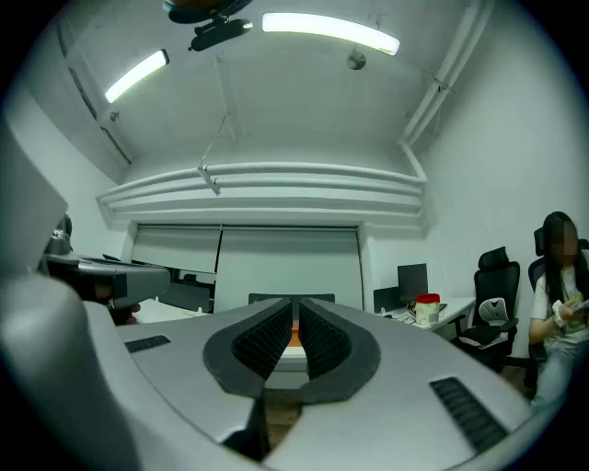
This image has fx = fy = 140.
* **the spot at (332, 171) range from camera:** 3.8 ft
* **camera-to-spot at (233, 295) distance:** 4.8 ft
* **depth reading for the spot at (370, 209):** 5.6 ft
* **distance between the spot at (283, 239) and the spot at (363, 350):** 5.6 ft
* **the spot at (289, 242) vs the spot at (363, 350) nearer:** The spot at (363, 350)
* **the spot at (319, 213) depth (from camera):** 5.3 ft
